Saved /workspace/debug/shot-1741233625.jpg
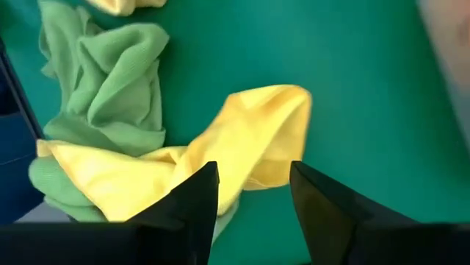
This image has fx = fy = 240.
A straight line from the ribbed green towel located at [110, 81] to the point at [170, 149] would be 0.094 meters long.
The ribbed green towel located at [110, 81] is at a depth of 0.218 meters.
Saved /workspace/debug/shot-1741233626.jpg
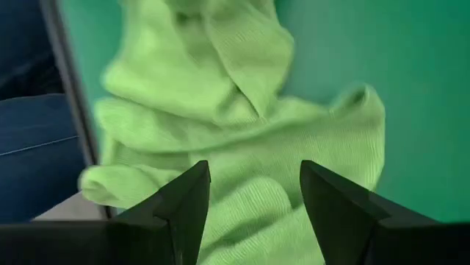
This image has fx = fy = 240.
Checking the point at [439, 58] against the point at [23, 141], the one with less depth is the point at [439, 58].
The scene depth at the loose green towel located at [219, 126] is 0.188 meters.
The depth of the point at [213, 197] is 0.190 meters.
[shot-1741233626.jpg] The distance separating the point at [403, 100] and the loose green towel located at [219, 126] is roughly 0.145 meters.
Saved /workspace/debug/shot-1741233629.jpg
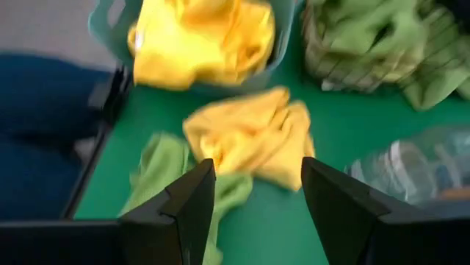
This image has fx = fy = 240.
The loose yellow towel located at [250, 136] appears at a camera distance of 0.338 meters.
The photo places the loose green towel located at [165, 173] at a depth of 0.324 meters.
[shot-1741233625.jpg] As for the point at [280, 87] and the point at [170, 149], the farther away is the point at [170, 149].
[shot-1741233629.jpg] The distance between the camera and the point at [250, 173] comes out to 0.343 meters.
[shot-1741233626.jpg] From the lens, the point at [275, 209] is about 0.173 meters away.
